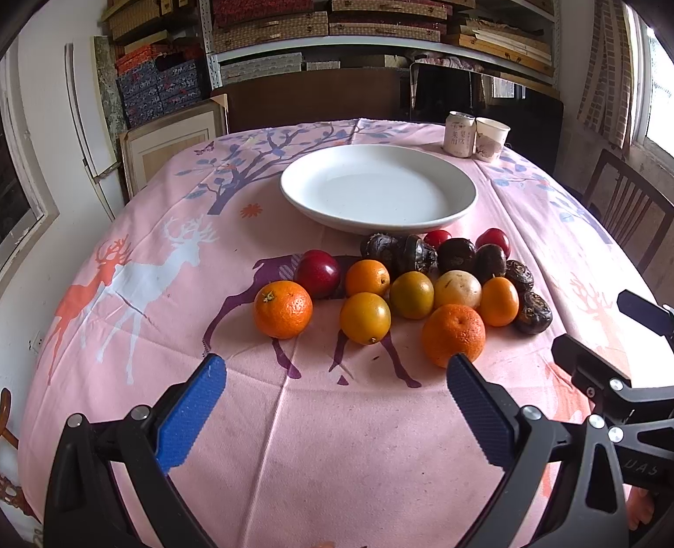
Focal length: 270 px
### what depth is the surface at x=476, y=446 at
about 12.8 cm

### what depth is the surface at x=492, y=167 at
about 43.7 cm

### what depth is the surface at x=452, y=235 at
about 29.1 cm

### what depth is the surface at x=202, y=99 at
about 103.9 cm

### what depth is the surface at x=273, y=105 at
about 106.0 cm

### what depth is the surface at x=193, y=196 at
about 38.8 cm

